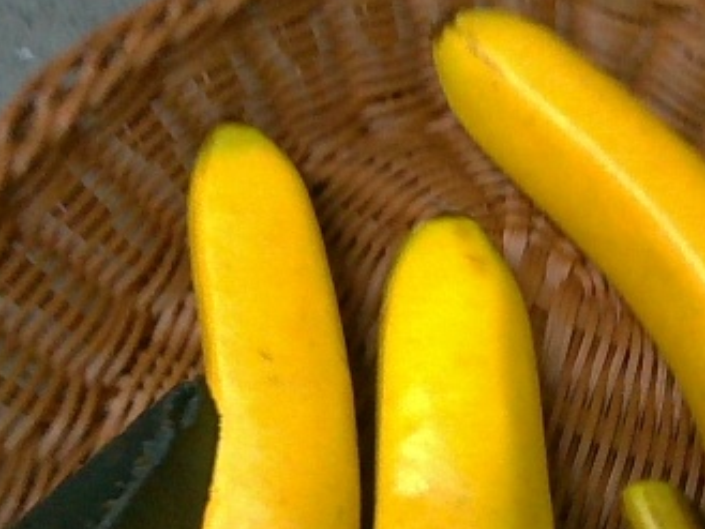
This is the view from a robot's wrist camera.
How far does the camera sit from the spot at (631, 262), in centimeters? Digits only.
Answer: 22.0
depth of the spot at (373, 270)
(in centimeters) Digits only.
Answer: 25.1
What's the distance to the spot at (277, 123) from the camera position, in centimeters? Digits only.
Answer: 25.9
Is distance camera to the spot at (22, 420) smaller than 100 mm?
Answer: No.
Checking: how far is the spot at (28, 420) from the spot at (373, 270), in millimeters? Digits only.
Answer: 97
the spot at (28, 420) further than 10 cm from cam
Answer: Yes.
